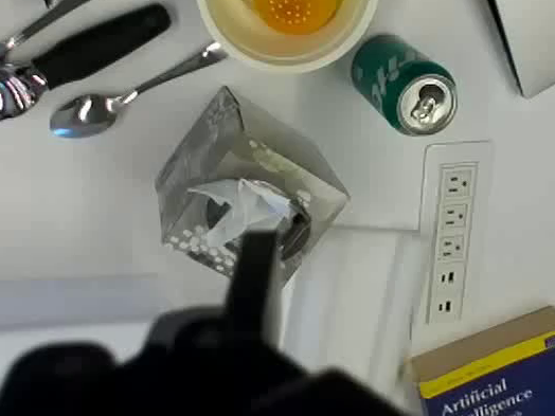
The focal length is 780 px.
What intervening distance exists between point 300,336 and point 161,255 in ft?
0.600

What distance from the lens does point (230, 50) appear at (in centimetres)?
64.0

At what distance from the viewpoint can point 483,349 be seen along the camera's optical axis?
0.886m

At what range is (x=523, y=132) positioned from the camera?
80.0 cm

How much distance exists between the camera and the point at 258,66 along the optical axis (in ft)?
2.126

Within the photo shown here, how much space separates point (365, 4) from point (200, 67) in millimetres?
158

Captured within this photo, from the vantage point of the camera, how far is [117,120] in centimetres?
70.7

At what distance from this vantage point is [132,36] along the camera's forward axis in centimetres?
65.9

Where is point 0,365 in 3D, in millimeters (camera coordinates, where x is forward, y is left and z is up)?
(752, 255, -146)

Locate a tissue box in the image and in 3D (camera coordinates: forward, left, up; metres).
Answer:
[236,160], at (0.668, 0.034, 0.041)

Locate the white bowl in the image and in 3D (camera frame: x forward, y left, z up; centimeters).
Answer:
(285, 50), at (66.9, -0.7, 13.7)

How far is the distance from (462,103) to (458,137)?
0.037m

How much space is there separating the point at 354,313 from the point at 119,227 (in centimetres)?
27.3

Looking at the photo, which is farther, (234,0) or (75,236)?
(75,236)

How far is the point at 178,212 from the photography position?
0.670m

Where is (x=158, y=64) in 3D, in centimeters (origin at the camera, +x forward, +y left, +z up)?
(69.2, 10.4, 12.8)

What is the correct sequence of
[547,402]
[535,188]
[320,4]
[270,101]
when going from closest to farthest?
[320,4] → [270,101] → [535,188] → [547,402]

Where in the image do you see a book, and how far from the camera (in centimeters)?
(505, 394), 89.3 centimeters

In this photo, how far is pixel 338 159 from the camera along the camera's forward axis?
30.34 inches

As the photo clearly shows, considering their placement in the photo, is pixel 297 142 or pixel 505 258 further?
pixel 505 258

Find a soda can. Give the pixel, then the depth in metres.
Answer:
(398, 83), 0.626 metres
